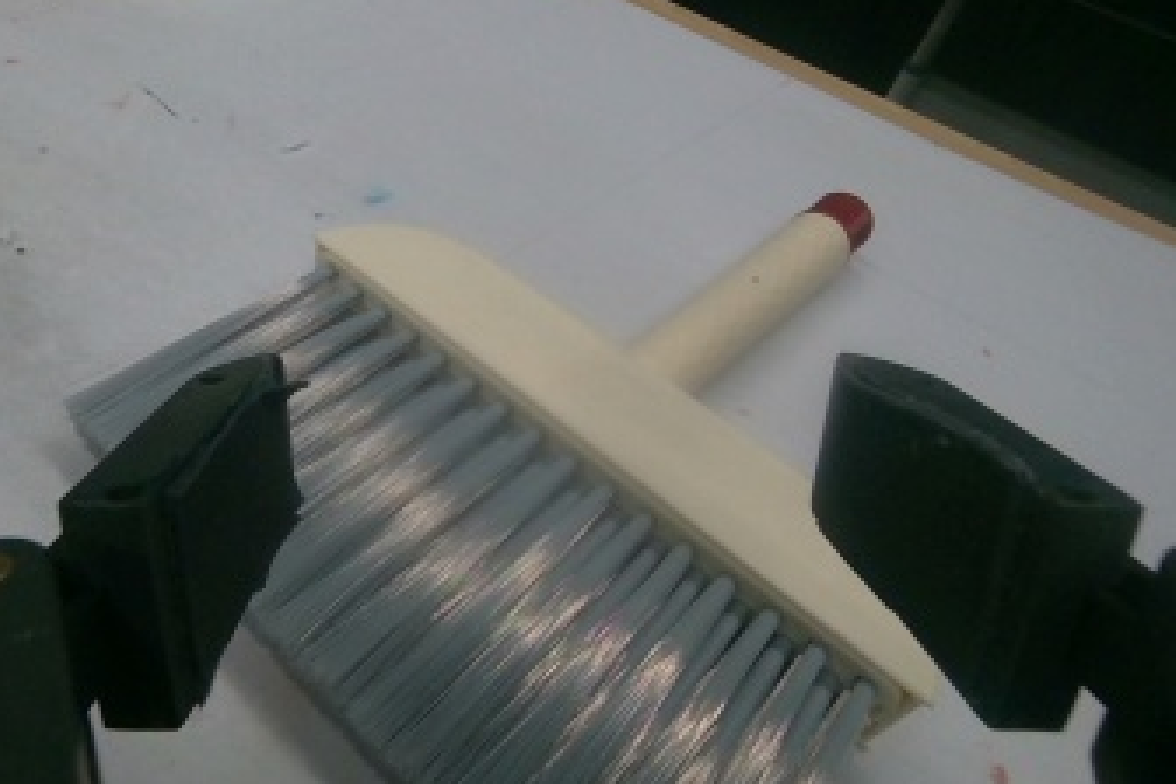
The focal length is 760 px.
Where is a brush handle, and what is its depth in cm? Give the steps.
Position in the image: (778, 278)
Opposite edges: (735, 262), (781, 320)
Span in pixels = sqrt((781 - 735)**2 + (320 - 262)**2) = 74 px
Real span ~ 2.2 cm
Depth = focal length * real span / span in pixels = 760 * 2.2 / 74 = 22.6 cm
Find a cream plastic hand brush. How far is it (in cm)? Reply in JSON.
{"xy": [565, 610], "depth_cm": 14.4}
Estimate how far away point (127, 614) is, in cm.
6.6
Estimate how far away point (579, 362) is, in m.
0.17
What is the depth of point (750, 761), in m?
0.13
